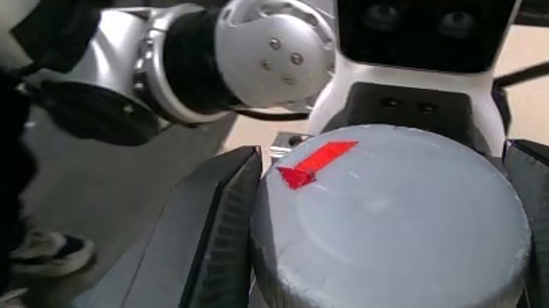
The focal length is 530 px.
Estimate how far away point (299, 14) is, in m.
0.233
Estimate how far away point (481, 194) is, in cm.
8.2
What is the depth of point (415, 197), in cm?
8.1
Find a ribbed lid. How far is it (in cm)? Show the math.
Location: (389, 232)
Opposite edges: (254, 243), (529, 243)
Size in the image = 529 - 254 = 275 px
True size ≈ 4.0 cm
Distance = focal length * true size / size in the image = 530 * 4.0 / 275 = 7.7 cm
